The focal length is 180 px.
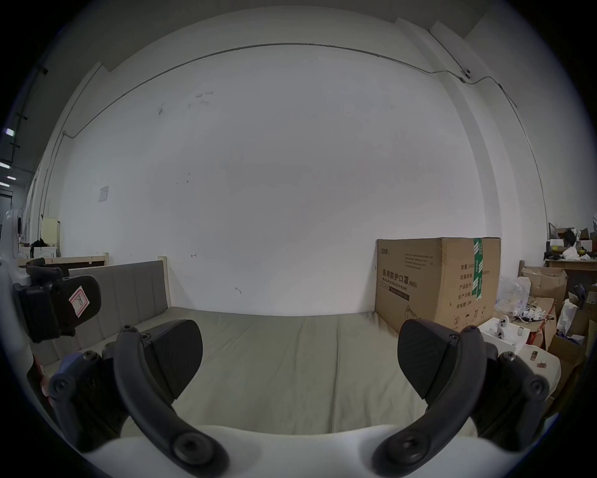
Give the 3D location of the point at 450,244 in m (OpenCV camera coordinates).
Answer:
(0.578, 0.020, 0.507)

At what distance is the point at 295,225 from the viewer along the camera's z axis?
43.70 inches

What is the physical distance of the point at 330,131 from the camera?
111.9 centimetres

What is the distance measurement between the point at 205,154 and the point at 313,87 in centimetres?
104.6

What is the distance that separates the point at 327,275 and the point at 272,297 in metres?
0.383

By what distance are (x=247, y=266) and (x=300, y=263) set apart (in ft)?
1.131

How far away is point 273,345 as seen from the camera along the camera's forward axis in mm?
711

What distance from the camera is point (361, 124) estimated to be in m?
1.116

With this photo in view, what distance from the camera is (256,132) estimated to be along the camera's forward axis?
3.668 ft

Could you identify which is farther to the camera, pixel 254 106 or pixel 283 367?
pixel 254 106

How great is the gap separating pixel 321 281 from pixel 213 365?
2.572 feet

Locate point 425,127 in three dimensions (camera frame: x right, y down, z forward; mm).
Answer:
(1134, -999, 1098)

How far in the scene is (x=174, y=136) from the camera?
1.112 metres

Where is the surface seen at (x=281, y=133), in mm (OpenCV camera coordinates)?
(-123, -754, 1119)

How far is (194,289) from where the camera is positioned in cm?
108.5

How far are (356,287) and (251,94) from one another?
67.67 inches

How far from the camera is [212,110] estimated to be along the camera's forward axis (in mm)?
1120

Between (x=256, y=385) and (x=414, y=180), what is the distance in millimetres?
1528

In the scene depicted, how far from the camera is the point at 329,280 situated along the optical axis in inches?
43.44

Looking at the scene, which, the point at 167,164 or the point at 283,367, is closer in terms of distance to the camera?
the point at 283,367

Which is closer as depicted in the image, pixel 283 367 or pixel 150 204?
pixel 283 367
